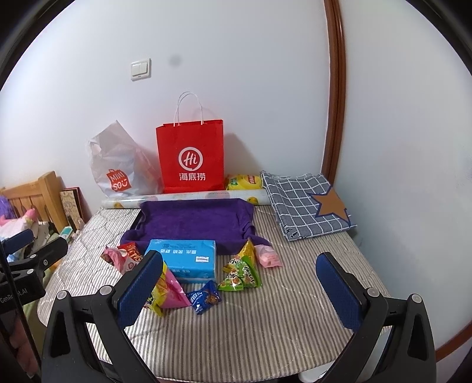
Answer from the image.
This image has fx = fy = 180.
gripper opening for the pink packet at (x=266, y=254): 1.8 in
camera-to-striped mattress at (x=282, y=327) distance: 10.4 in
